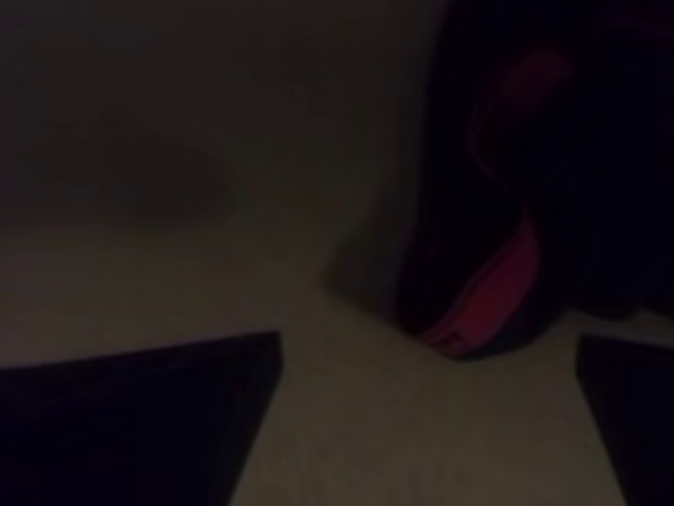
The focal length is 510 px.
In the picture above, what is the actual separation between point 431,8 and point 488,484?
0.811 ft

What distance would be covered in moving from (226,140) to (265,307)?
0.089m

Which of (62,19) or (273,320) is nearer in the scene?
(273,320)

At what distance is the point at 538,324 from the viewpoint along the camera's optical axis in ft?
0.648

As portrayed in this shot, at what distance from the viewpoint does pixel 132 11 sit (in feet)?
0.940

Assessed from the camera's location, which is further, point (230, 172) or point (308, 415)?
point (230, 172)

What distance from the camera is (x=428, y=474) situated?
0.209m

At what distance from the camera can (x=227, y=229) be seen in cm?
24.5

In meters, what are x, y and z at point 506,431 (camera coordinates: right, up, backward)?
(0.073, -0.081, -0.207)

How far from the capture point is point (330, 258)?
235 millimetres

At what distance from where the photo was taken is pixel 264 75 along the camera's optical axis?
10.23 inches

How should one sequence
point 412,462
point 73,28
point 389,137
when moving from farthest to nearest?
point 73,28 → point 389,137 → point 412,462

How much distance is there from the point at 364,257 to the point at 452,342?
6.2 cm

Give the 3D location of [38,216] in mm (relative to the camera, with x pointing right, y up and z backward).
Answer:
(-181, 18, -266)

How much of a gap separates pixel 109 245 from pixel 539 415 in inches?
9.09

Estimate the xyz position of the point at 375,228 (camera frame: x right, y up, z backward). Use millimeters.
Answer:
(18, 12, -234)

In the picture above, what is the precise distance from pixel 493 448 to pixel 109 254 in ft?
0.701

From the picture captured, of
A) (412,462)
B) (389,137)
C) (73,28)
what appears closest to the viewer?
(412,462)

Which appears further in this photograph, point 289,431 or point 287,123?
point 287,123

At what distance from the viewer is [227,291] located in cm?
23.9

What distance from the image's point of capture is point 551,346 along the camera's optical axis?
211 millimetres

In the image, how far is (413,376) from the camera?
0.219 meters

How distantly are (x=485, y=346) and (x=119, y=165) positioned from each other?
21.3 centimetres
